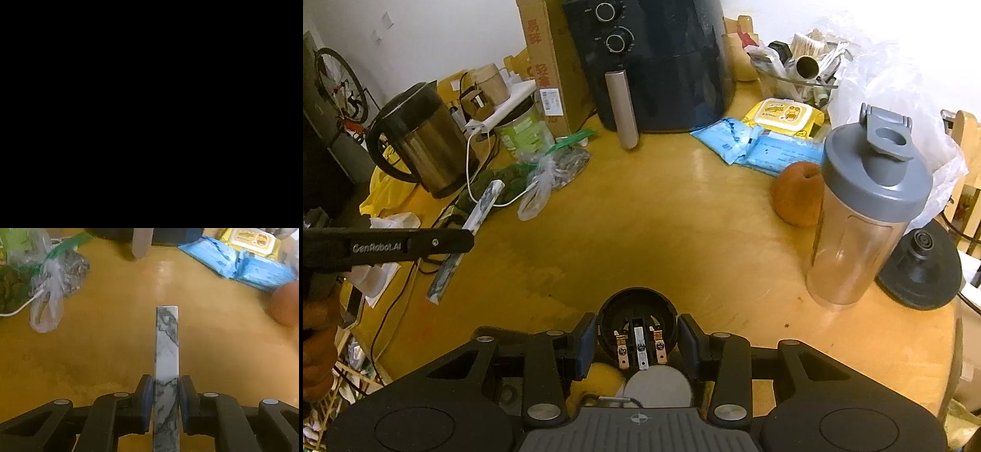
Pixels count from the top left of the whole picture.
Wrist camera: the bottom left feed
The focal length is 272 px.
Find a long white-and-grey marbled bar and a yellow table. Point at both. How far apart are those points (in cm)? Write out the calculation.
Long white-and-grey marbled bar: pixel (167, 340), depth ≈ 15.3 cm
Yellow table: pixel (104, 353), depth ≈ 35.7 cm
Gap across the image ≈ 9.1 cm
Depth gap = 35.7 − 15.3 = 20.4 cm
Straight-line distance = √(gap across the image² + depth gap²) = √(9.1² + 20.4²) = 22.3 cm
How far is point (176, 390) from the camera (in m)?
0.136
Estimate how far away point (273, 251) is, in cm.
52.7
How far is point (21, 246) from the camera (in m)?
0.419
